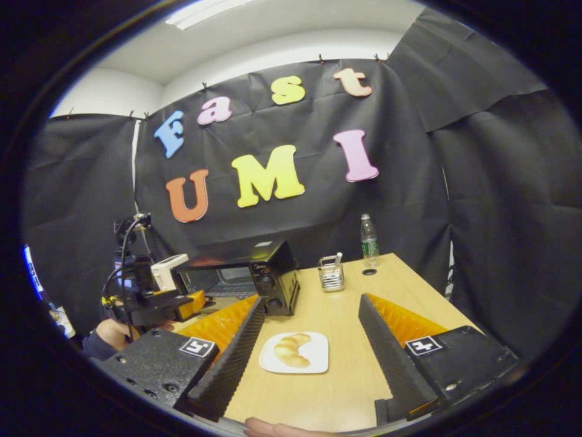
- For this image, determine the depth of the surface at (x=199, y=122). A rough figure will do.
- approx. 41 in
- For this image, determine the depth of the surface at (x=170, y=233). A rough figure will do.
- approx. 43 in
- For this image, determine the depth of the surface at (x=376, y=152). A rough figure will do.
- approx. 33 in
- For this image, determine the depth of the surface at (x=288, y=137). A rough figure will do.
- approx. 38 in
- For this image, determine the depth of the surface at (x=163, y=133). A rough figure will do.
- approx. 42 in
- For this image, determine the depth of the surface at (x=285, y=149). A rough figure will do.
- approx. 39 in
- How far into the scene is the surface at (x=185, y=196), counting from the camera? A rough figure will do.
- approx. 42 in
